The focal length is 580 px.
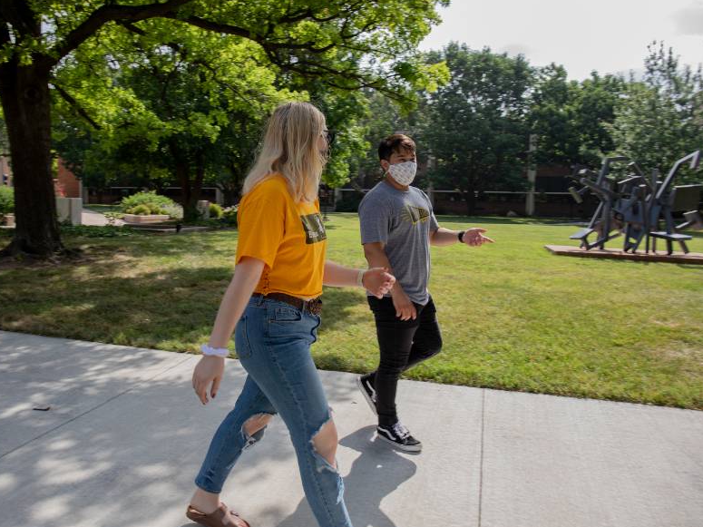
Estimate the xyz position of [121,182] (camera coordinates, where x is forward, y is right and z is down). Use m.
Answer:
(52.86, -21.12, -7.40)

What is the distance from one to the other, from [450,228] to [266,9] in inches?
686

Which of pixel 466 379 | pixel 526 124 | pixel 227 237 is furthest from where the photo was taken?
pixel 526 124

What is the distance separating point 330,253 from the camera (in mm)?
13725

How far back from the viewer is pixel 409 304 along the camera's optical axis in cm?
321

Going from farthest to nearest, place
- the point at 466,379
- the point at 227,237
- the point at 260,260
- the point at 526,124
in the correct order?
the point at 526,124 → the point at 227,237 → the point at 466,379 → the point at 260,260

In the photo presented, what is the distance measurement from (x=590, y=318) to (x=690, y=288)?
355 centimetres

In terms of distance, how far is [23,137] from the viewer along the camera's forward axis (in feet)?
34.1

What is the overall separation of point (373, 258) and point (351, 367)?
2010 millimetres

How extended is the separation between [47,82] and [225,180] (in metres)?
25.6

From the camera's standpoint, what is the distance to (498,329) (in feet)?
21.4

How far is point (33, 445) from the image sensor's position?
3384 millimetres

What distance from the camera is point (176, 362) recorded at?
5.08 metres

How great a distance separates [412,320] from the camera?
3.43 metres

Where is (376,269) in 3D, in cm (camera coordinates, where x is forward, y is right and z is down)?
(254, 11, 3)

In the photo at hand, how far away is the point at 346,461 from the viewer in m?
3.34

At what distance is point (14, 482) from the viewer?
9.73 ft

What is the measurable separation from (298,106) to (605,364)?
4172mm

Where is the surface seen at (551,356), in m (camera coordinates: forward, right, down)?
(5.43, 1.88, 0.88)

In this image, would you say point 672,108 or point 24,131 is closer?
point 24,131

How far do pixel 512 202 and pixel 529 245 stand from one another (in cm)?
3470

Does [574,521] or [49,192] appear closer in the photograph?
[574,521]
